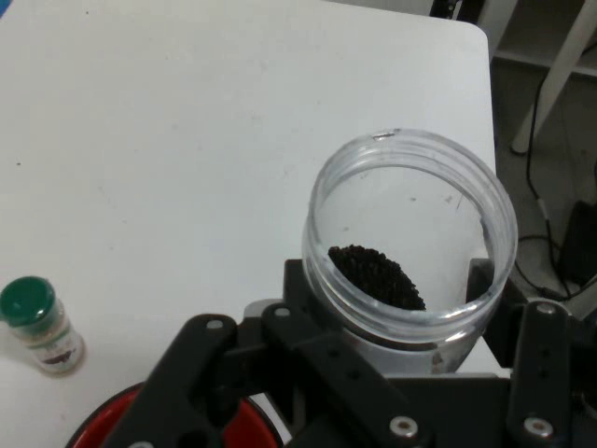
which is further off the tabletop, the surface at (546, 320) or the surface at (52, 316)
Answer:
the surface at (546, 320)
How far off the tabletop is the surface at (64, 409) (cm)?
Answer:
0.0 cm
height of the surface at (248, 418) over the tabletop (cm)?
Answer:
5.7 cm
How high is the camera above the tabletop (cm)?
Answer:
46.4 cm
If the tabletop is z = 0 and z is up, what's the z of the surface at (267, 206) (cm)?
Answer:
0.0 cm
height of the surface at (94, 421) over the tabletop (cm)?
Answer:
6.1 cm
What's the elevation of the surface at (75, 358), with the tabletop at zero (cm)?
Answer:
1.7 cm
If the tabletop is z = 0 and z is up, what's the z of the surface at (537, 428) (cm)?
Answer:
36.5 cm
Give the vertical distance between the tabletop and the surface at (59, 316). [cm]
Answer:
7.7 cm
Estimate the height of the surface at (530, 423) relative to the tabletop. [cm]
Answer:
36.4 cm
